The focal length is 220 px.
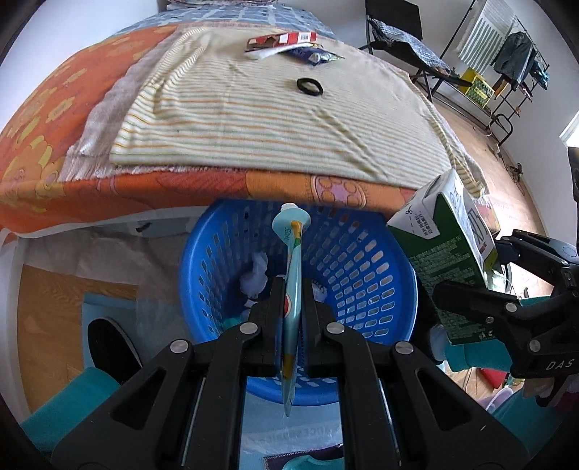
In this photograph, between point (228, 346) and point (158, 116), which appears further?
point (158, 116)

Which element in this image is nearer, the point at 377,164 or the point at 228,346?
the point at 228,346

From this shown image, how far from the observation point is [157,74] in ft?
0.642

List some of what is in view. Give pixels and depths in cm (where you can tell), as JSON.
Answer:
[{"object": "striped cloth", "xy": [275, 118], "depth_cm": 20.7}, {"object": "blue basket", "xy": [372, 289], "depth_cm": 29.1}, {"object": "folding chair", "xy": [405, 17]}, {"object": "flat pale blue tube", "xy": [294, 260], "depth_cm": 10.0}]

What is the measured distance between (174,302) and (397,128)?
19.10 inches

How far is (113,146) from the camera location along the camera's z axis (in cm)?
14.2

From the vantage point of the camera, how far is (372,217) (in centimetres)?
27.1

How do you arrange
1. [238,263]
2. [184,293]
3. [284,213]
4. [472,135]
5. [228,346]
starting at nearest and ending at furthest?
[228,346] → [284,213] → [184,293] → [238,263] → [472,135]

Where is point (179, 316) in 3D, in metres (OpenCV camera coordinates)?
(-0.212, 0.171, 0.365)

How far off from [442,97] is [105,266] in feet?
8.642

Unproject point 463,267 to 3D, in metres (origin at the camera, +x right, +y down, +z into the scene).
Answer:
(0.091, 0.021, 0.090)

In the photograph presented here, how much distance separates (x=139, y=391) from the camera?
0.041 meters

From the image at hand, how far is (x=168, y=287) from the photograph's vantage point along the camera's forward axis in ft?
1.270

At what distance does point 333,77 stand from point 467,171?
283 mm

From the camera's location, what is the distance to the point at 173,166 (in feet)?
0.526

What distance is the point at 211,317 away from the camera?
0.226m

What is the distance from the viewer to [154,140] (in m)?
0.160

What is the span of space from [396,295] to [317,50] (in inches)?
16.15
